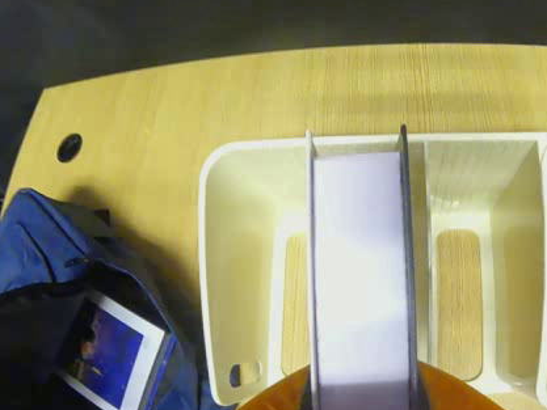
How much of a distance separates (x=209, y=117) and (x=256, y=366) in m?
0.37

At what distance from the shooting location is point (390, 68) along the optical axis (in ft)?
1.67

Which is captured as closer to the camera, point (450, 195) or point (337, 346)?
point (337, 346)

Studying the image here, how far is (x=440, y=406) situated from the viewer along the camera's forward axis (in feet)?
0.35

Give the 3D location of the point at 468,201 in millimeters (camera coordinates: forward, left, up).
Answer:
(387, -192, 4)

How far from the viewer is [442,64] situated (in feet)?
1.61

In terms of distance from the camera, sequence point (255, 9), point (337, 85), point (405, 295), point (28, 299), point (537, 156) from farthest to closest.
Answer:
1. point (337, 85)
2. point (255, 9)
3. point (28, 299)
4. point (537, 156)
5. point (405, 295)

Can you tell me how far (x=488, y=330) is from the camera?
1.241 ft

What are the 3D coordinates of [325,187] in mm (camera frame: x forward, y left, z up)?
(139, -17, 6)

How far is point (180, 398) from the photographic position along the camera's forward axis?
414 mm

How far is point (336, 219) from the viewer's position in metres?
0.14

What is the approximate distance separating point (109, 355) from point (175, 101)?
1.318 ft

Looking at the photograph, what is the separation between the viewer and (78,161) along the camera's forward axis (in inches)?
24.56

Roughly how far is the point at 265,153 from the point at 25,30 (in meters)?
0.41

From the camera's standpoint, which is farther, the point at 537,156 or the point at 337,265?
the point at 537,156

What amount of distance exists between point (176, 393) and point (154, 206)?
0.27m

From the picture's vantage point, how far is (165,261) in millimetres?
523

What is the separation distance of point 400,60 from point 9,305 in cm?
54.8

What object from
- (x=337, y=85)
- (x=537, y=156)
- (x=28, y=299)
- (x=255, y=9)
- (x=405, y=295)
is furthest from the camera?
(x=337, y=85)

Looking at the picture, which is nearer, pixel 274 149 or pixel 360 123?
pixel 274 149

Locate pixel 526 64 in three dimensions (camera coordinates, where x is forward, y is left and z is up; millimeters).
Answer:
(455, -326, 212)

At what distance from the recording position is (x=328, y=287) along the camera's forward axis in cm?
13.2

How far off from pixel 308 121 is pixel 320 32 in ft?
0.42
